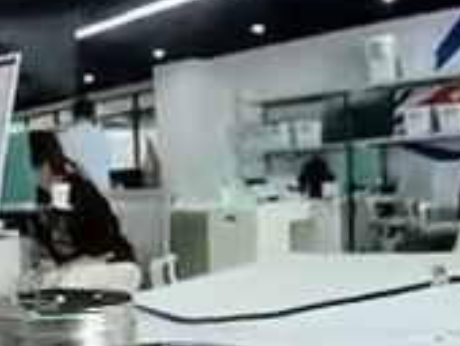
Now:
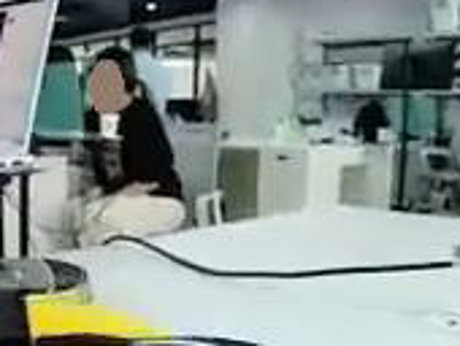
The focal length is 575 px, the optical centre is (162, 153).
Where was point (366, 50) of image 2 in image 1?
[305, 106]
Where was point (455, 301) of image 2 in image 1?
[436, 319]
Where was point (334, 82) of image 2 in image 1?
[275, 140]
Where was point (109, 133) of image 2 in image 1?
[61, 203]
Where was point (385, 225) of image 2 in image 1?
[349, 266]
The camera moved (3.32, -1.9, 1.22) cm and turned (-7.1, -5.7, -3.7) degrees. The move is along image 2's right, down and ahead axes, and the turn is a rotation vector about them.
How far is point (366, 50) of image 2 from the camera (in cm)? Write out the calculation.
Match in image 1: (305, 106)
Lens distortion: too large to triangulate
Depth by eye ≈ 523.5 cm
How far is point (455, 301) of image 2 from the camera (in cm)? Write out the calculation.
Match in image 1: (436, 319)
Lens distortion: too large to triangulate
Depth by eye ≈ 52.9 cm
